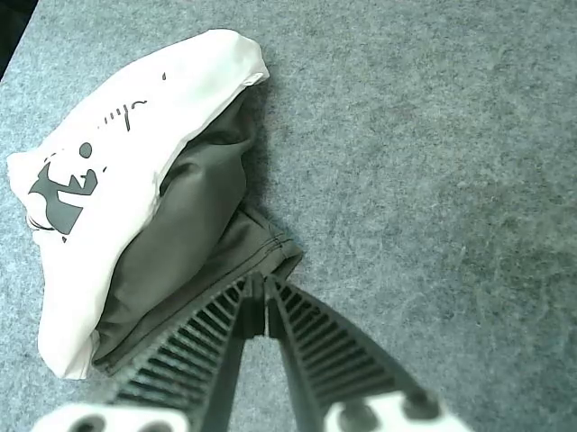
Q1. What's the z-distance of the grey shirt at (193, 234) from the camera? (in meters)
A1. 0.253

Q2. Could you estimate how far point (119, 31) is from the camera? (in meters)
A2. 0.384

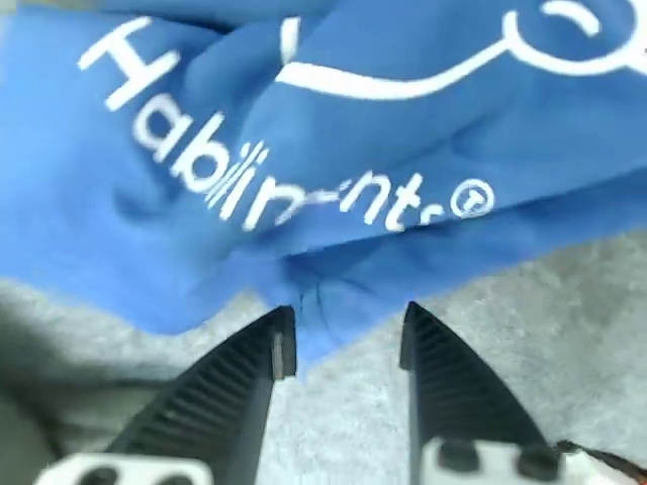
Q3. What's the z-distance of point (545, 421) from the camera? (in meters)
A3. 0.213

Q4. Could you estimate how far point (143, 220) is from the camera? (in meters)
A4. 0.137

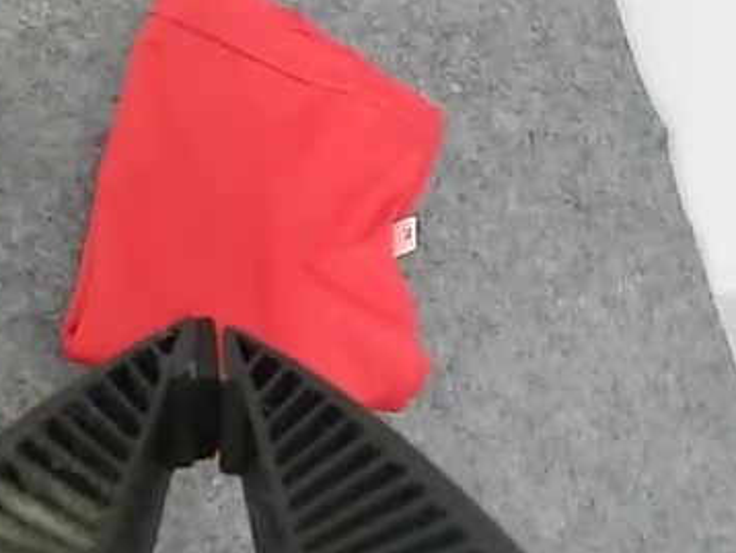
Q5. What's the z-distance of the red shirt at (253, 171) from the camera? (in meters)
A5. 0.350

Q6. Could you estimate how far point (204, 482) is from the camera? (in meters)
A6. 0.348

